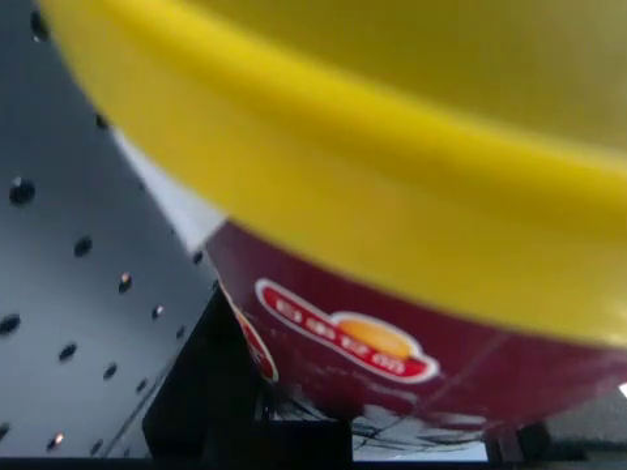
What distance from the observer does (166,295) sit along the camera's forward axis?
15.4cm

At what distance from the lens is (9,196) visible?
92mm

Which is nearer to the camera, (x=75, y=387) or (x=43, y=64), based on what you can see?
(x=43, y=64)

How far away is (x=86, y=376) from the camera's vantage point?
0.135 metres

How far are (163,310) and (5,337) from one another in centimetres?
5.5

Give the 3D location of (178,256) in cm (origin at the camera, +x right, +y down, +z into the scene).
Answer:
(-4.7, 0.7, 15.2)

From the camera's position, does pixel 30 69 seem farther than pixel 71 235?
No

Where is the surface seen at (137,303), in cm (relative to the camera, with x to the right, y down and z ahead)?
(-5.6, 2.2, 14.2)

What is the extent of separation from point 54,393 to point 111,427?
0.134 ft

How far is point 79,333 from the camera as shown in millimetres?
125

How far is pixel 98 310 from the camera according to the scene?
128mm

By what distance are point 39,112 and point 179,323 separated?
0.323ft

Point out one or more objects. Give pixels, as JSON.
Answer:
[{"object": "yellow lid", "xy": [464, 170]}]

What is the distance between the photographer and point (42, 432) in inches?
5.06

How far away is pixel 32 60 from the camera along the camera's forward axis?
8.4 centimetres

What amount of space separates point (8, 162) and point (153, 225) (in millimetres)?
48

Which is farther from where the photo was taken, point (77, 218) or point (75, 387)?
point (75, 387)

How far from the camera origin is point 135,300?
0.461 ft
